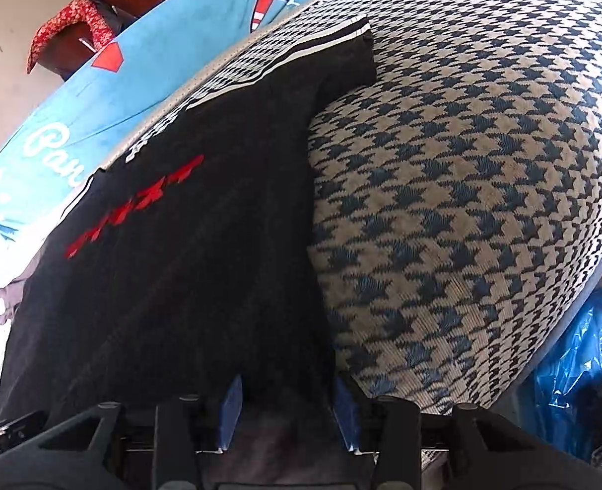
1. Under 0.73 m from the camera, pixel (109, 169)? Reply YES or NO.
YES
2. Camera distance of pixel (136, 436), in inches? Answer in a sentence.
Along the camera's viewing axis, pixel (136, 436) is 3.0 in out.
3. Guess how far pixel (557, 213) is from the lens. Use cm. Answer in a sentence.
The camera is separated from pixel (557, 213) by 18.9 cm.
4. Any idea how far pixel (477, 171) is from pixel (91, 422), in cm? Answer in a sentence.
Measured point to point, pixel (477, 171) and pixel (91, 422) are 20.7 cm apart.
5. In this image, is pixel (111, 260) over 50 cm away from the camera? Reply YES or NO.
NO
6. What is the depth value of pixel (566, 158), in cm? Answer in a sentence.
The estimated depth of pixel (566, 158) from the camera is 18.7 cm.
